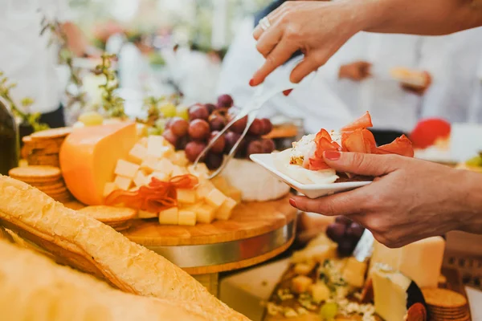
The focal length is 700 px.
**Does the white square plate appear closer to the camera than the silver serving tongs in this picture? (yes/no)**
Yes.

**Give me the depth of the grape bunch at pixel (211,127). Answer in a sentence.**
The z-distance from the camera to the grape bunch at pixel (211,127) is 1.179 m.

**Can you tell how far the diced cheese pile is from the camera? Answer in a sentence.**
The picture puts the diced cheese pile at a depth of 1.098 m.

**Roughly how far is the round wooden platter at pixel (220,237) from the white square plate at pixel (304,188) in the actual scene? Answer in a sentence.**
As the crow flies, the round wooden platter at pixel (220,237) to the white square plate at pixel (304,188) is 0.224 m.

